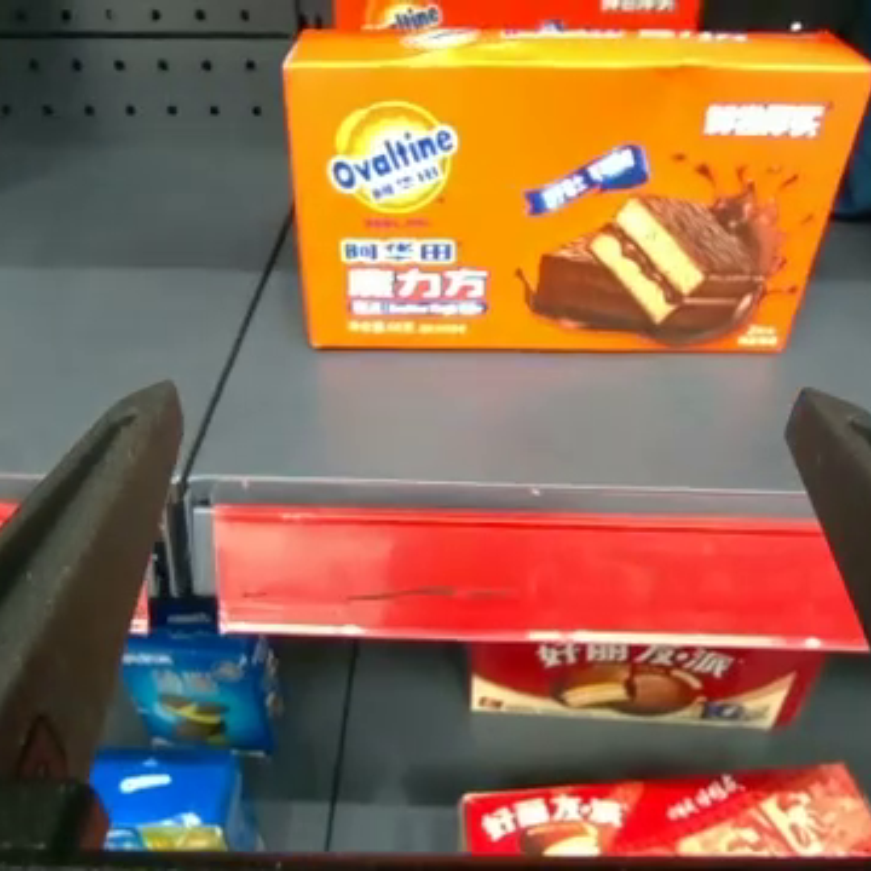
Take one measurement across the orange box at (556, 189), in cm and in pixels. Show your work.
Actual size ≈ 16.9 cm
Endpoints: (297, 187), (834, 193)
Apparent size = √((834 - 297)² + (193 - 187)²) = 537 px
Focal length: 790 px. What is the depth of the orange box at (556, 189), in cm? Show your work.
Depth = focal length × actual size / apparent size = 790 × 16.9 / 537 = 24.9 cm
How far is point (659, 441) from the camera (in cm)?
24.7
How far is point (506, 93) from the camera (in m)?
0.229
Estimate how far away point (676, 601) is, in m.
0.241
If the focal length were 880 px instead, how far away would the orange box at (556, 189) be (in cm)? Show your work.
Depth = focal length × actual size / apparent size = 880 × 16.9 / 537 = 27.7 cm
